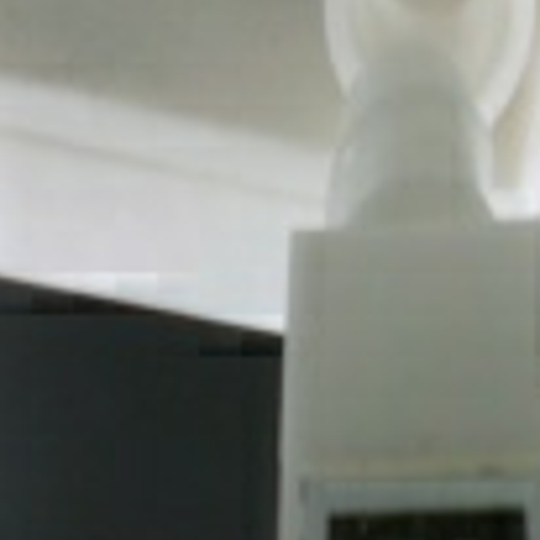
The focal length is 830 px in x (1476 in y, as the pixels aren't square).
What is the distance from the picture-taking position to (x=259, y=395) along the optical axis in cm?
21.8

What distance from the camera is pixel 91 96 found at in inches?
5.99

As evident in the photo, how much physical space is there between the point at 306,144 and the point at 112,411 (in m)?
0.097

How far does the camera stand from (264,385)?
217 mm

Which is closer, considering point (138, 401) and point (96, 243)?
point (96, 243)

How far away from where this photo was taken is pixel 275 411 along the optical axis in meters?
0.221

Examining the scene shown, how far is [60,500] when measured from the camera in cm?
24.7

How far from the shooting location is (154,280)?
0.532 ft

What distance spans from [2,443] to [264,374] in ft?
0.251

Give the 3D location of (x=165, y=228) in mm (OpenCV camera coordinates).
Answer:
(-19, -4, 158)

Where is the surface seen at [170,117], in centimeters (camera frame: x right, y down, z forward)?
(-1.7, -1.5, 15.2)

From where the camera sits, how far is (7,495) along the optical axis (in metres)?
0.249

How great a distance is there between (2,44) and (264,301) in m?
0.053

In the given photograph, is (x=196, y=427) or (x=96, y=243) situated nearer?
(x=96, y=243)

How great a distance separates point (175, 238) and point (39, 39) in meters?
0.031

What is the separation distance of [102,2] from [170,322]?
62 mm

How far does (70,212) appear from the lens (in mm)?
159

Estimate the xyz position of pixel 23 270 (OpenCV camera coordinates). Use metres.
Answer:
(-0.046, 0.000, 0.164)

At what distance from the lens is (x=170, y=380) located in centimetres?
22.0

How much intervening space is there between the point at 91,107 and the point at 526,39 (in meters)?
0.076
